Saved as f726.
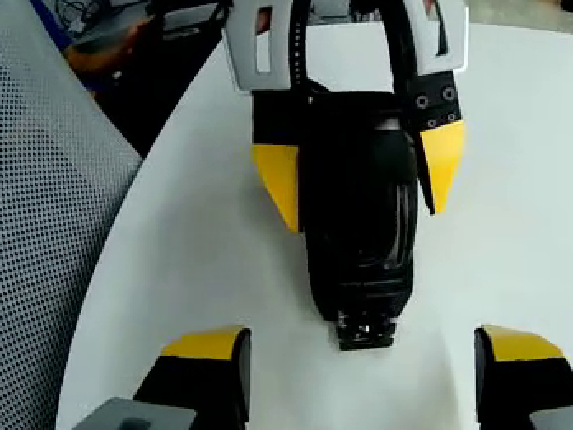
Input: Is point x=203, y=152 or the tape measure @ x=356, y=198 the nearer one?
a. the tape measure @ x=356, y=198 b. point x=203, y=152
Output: a.
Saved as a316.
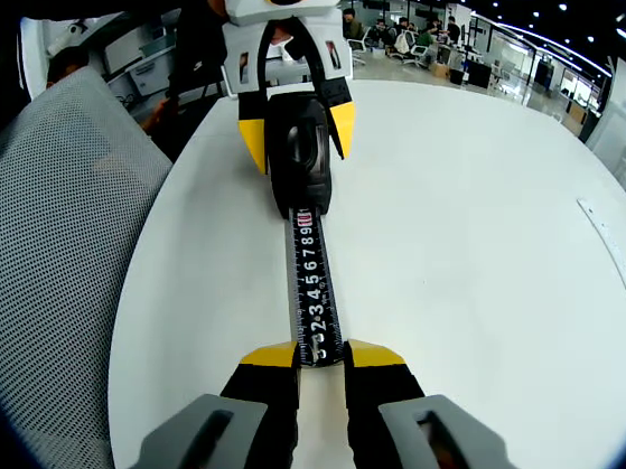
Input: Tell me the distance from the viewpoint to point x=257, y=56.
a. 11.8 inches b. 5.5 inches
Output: b.
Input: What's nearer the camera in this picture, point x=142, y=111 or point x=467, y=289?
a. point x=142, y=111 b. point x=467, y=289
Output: b.
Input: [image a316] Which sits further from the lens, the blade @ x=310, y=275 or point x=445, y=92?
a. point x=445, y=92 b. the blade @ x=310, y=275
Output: a.
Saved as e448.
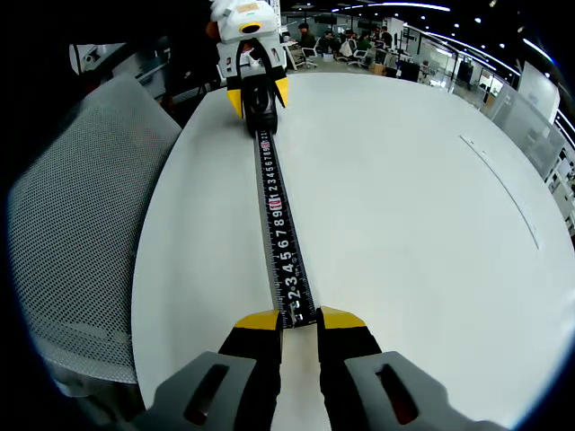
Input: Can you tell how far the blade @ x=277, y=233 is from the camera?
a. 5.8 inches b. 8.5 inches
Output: a.
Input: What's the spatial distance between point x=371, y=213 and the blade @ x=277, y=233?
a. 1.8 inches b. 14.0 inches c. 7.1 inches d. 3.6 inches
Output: d.
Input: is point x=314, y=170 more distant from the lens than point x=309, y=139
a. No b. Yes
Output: a.
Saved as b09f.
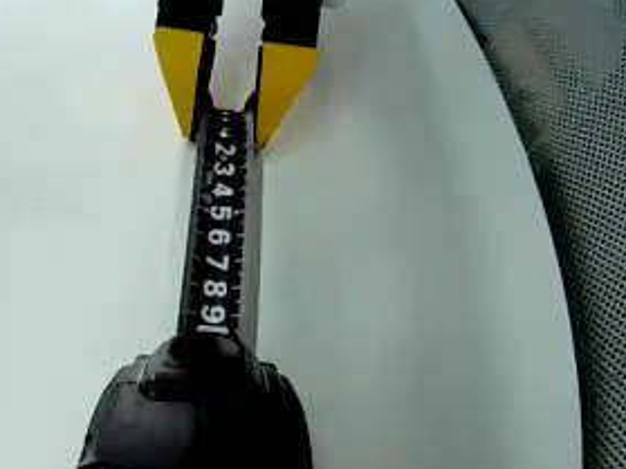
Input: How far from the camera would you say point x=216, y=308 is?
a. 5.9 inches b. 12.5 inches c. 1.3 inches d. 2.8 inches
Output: a.
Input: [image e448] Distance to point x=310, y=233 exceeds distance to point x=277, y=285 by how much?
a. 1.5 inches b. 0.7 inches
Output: a.
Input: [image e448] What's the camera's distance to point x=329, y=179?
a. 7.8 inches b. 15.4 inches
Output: a.
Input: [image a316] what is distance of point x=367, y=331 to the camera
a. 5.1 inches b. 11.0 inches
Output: a.
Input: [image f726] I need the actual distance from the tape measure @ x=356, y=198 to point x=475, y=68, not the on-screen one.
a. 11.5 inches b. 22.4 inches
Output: a.
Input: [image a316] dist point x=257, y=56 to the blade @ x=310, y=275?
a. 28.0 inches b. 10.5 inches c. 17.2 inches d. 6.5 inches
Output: d.
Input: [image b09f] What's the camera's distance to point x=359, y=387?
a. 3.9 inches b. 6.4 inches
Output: b.
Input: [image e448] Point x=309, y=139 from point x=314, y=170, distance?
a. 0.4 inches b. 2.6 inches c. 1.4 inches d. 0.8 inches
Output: b.
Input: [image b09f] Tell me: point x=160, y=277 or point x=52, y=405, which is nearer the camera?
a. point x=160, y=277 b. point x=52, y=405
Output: b.
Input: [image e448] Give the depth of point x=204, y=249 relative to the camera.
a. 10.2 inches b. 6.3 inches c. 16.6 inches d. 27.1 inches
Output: b.
